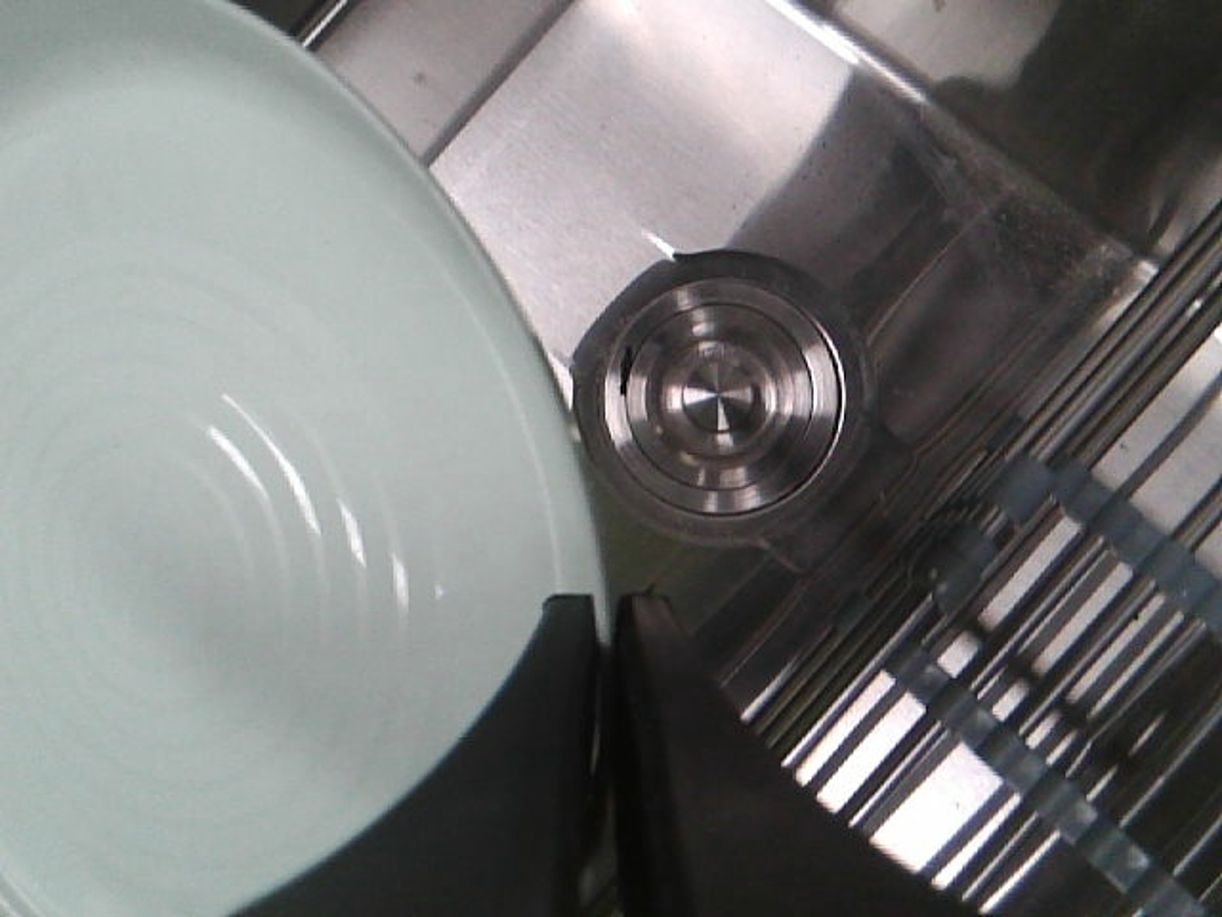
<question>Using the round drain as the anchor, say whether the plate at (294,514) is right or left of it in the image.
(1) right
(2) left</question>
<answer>2</answer>
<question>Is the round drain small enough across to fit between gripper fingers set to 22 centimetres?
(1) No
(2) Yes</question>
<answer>2</answer>
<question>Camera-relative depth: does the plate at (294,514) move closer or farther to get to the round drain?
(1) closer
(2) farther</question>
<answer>2</answer>
